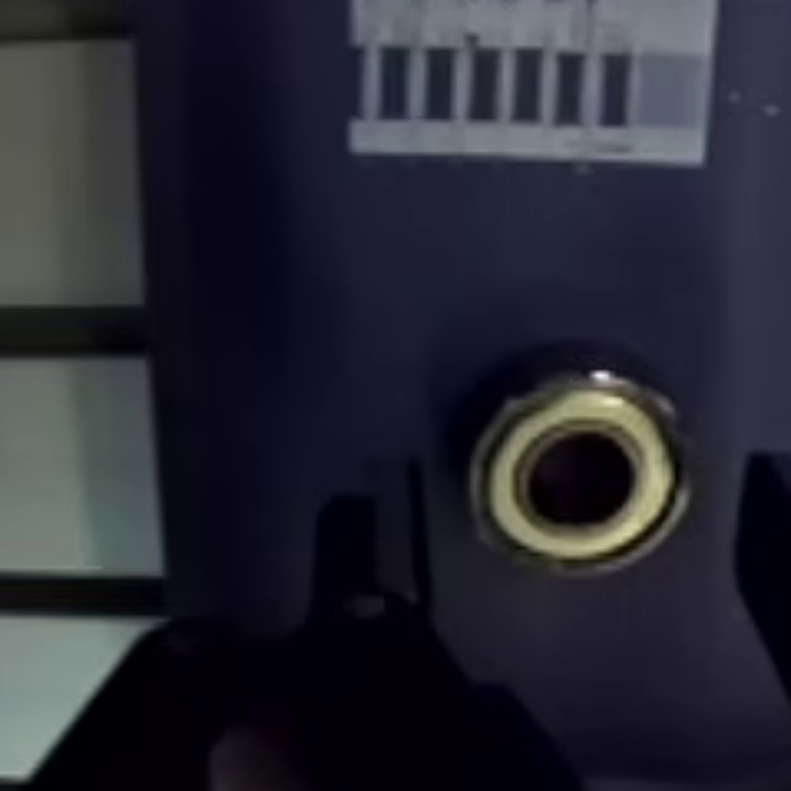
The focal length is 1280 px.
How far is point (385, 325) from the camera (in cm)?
18.6
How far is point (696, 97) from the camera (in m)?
0.170
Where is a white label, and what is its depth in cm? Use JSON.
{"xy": [534, 24], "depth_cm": 16.6}
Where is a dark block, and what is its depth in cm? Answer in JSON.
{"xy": [289, 177], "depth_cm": 17.6}
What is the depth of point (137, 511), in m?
0.206
